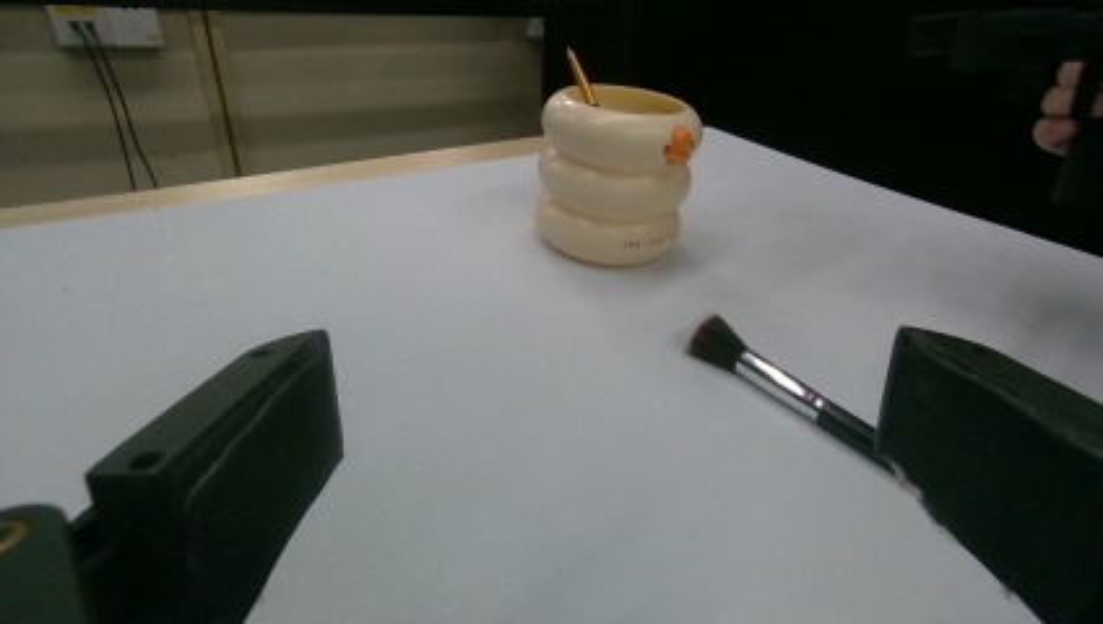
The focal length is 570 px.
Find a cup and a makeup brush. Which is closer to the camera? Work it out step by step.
Cup: at (623, 141), depth ≈ 32.2 cm
Makeup brush: at (719, 347), depth ≈ 28.8 cm
Depths: 28.8 < 32.2
Closer: makeup brush
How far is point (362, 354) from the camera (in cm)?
27.1
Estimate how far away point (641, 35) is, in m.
1.481
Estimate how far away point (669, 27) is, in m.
1.382
